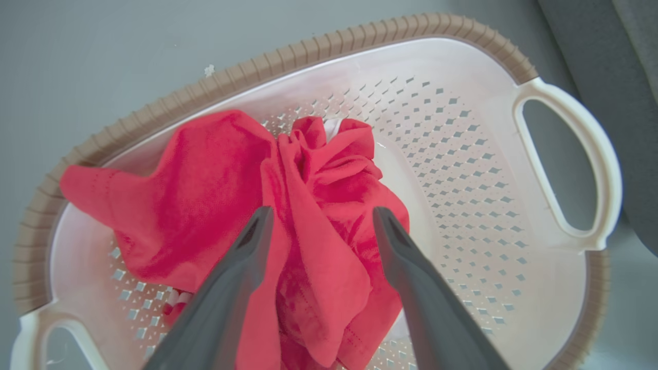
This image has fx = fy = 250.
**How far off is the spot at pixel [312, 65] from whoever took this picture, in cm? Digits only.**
14

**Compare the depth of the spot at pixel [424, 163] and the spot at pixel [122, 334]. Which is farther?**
spot at pixel [424, 163]

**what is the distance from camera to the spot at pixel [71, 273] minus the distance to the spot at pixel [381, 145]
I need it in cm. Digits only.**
-13

